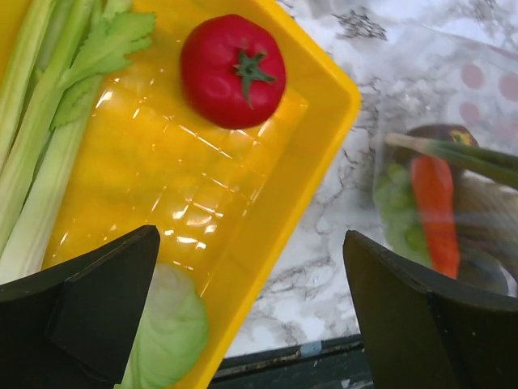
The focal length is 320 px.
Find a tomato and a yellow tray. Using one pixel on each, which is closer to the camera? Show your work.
Tomato: pixel (232, 70), depth ~ 21.2 cm
Yellow tray: pixel (232, 192), depth ~ 30.3 cm
Compare the depths: 21.2 < 30.3
Closer to the camera: tomato
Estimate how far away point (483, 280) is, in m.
0.229
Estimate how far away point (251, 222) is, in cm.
30.4
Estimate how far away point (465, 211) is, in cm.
24.6
